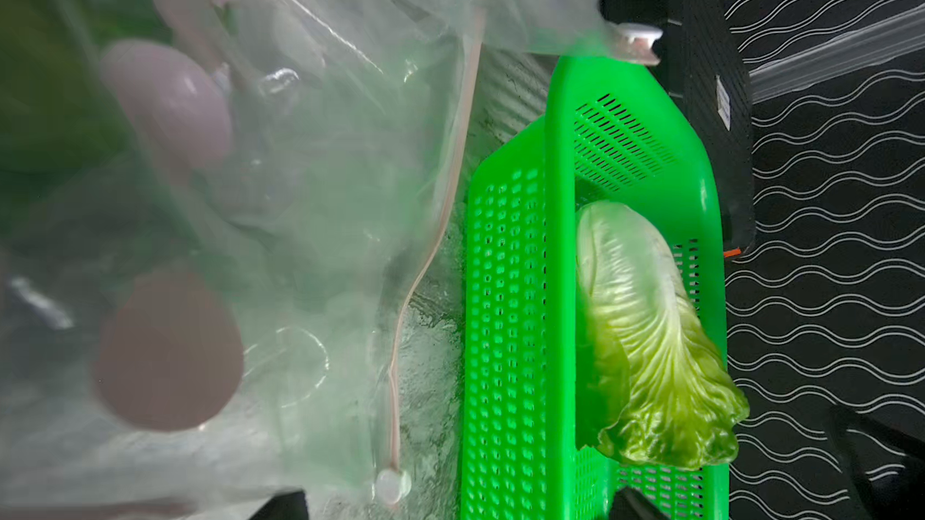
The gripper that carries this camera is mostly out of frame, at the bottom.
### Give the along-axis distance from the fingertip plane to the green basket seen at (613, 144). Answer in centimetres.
21.7 cm

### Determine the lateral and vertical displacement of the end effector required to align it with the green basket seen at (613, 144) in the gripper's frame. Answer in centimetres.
10.8 cm right / 6.4 cm up

